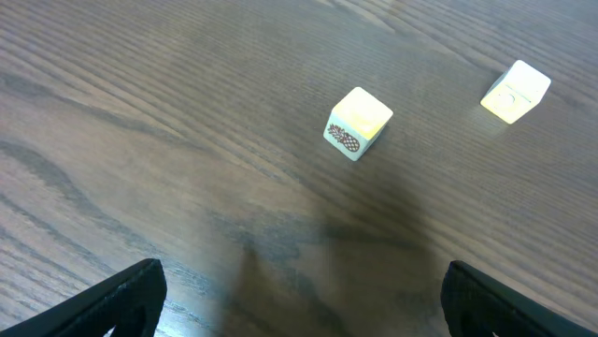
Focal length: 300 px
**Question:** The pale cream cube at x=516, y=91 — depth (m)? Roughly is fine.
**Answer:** approximately 0.22 m

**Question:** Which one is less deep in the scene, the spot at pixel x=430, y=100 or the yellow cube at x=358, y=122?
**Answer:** the yellow cube at x=358, y=122

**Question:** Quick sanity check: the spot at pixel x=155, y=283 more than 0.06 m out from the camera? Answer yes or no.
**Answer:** yes

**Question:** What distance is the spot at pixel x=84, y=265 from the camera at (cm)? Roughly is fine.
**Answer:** approximately 16 cm

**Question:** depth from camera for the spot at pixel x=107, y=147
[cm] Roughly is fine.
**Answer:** approximately 19 cm

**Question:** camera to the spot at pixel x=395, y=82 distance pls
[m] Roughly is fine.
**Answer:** approximately 0.24 m

